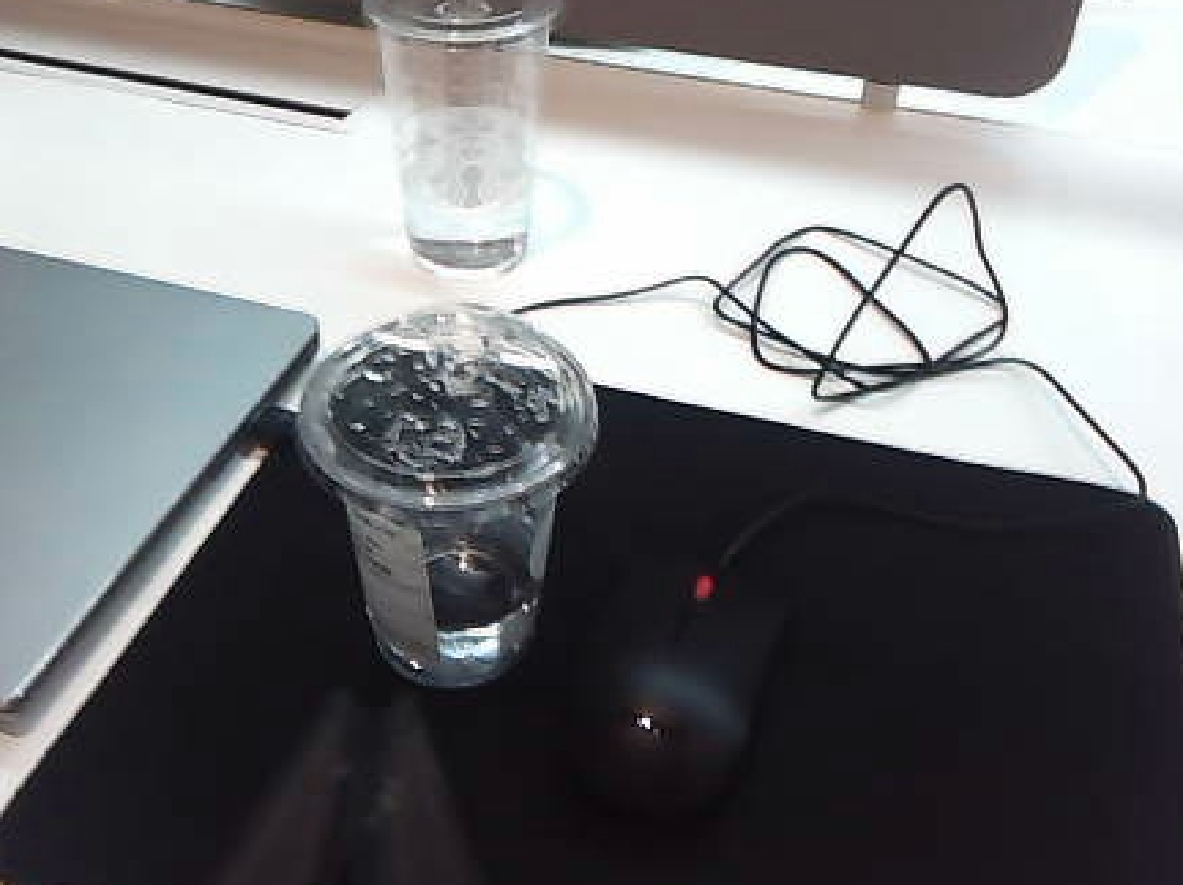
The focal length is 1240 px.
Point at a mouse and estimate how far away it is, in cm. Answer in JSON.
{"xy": [676, 665], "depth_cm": 40.7}
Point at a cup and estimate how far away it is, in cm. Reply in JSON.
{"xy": [452, 422], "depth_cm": 38.8}
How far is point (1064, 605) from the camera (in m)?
0.463
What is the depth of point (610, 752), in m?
0.390
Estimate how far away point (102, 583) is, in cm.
45.5
